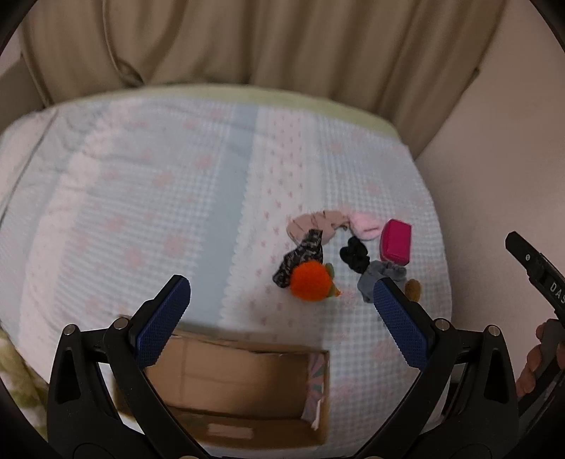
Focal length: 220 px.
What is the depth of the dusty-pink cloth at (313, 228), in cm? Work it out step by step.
True size ≈ 13.8 cm
Edges: (287, 234), (349, 222)
Apparent size = √((349 - 287)² + (234 - 222)²) = 63 px
Distance from the camera = focal length × true size / apparent size = 220 × 13.8 / 63 = 48.2 cm
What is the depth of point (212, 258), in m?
0.40
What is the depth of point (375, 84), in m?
0.67
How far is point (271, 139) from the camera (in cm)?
58.8
